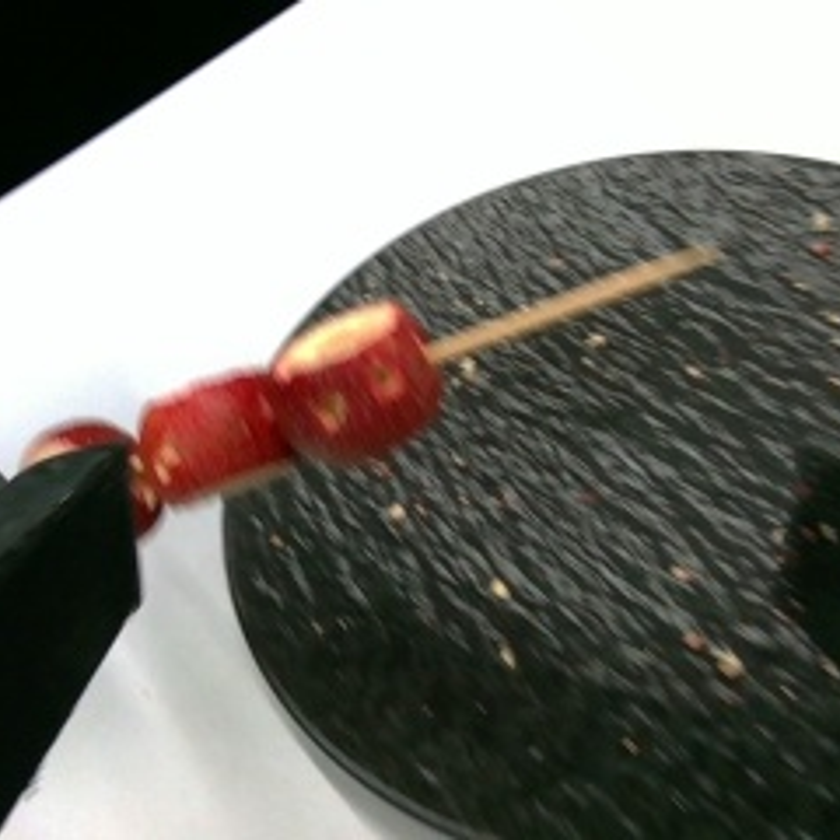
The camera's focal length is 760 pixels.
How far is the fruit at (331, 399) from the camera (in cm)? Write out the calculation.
Actual span ≈ 3.0 cm
Opposite edges: (280, 425), (424, 353)
Apparent span = √((424 − 280)² + (425 − 353)²) = 161 px
Distance = focal length × actual span ÷ apparent span = 760 × 3.0 ÷ 161 = 14.2 cm
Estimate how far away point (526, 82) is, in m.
0.35
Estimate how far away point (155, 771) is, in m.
0.19
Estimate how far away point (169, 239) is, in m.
0.36
